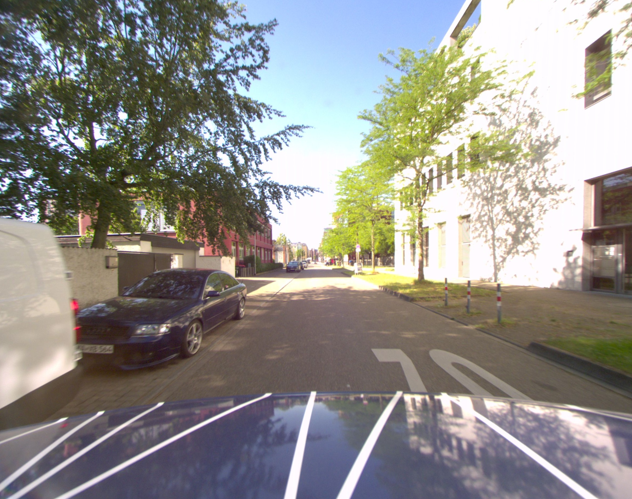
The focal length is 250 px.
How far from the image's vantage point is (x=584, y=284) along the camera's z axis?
9.78m

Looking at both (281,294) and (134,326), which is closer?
(134,326)

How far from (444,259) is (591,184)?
11562 mm

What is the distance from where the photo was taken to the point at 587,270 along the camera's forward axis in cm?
981

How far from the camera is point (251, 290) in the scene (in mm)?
14275

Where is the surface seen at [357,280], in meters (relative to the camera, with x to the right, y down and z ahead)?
(3.51, 2.73, 21.71)

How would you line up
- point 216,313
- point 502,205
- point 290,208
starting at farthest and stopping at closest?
1. point 502,205
2. point 290,208
3. point 216,313

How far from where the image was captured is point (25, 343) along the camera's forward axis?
178cm

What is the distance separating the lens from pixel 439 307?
9.31m

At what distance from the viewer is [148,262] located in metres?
9.80

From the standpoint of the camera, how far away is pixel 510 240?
1339cm

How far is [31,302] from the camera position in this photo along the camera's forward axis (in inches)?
73.5

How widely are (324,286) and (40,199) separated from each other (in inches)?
571

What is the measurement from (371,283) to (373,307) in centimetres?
879

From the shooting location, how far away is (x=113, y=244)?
11.4 metres

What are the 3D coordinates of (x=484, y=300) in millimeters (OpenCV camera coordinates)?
(6381, 1988, 9634)

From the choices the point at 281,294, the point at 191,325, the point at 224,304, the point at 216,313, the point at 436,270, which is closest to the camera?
the point at 191,325

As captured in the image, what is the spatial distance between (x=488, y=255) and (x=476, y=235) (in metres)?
1.69

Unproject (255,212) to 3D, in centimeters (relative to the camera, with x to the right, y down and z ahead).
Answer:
(-188, -110, 789)

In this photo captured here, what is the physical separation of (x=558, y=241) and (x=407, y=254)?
17293 mm

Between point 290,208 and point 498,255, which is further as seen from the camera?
point 498,255

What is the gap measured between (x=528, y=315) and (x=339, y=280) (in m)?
16.4

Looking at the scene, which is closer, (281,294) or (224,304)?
(224,304)
